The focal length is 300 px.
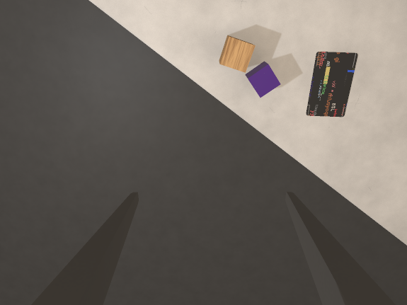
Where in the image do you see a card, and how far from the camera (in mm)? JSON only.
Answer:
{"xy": [331, 83], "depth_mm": 403}

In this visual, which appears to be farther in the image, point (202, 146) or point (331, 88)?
point (202, 146)

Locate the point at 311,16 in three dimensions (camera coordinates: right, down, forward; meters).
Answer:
(0.134, -0.168, 0.372)

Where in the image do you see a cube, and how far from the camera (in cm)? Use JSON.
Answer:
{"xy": [236, 54], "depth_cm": 35.9}

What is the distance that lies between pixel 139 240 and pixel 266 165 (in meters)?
0.72

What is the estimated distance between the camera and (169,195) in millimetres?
1392

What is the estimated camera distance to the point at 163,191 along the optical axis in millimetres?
1385

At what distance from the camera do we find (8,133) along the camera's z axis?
128.0 centimetres

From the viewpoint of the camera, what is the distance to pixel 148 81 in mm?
1185

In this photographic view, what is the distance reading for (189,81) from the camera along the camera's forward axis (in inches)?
46.56

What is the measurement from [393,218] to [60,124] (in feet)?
3.96

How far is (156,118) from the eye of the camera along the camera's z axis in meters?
1.25

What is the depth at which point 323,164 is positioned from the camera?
453 mm

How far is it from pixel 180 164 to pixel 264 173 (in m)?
0.37

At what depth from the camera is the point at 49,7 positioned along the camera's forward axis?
1084mm

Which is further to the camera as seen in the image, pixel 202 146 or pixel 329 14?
pixel 202 146

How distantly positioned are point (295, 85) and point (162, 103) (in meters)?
0.87

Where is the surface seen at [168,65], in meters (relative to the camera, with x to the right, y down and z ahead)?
(-0.136, -0.334, 1.159)
